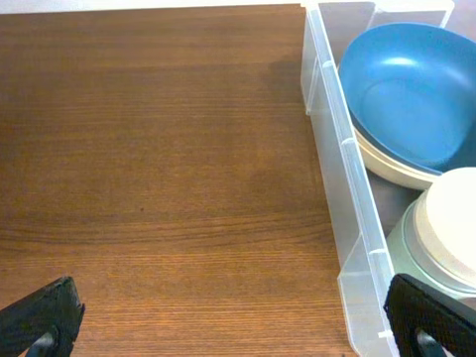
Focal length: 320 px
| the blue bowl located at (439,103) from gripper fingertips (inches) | 15.7 |
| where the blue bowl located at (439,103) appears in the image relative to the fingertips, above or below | above |
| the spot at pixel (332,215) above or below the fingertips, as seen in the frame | above |
